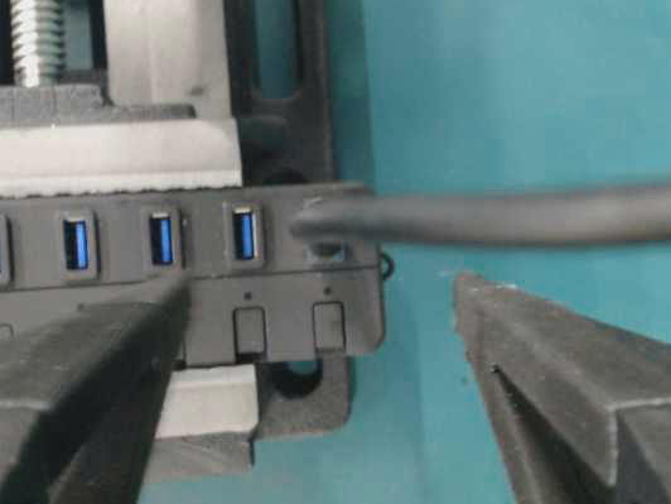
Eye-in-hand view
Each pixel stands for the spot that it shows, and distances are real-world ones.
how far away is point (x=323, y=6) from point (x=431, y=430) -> 14.0 centimeters
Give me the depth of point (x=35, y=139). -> 20.2 centimeters
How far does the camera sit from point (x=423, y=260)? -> 26.9 centimeters
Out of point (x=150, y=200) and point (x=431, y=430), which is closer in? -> point (x=150, y=200)
